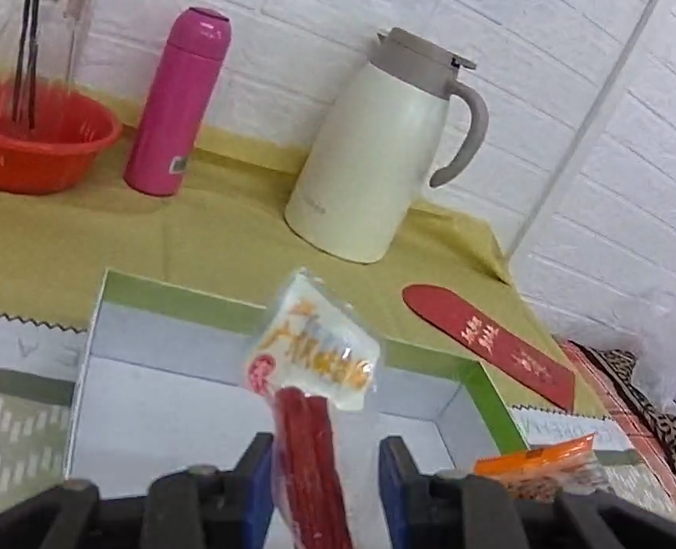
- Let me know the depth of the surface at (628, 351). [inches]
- around 42 in
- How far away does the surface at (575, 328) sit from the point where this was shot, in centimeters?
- around 102 cm
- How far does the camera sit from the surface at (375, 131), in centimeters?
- around 61 cm
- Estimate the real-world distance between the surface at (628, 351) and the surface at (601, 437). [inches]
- around 23 in
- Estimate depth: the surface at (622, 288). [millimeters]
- around 1001 mm
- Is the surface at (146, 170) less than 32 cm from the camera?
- no
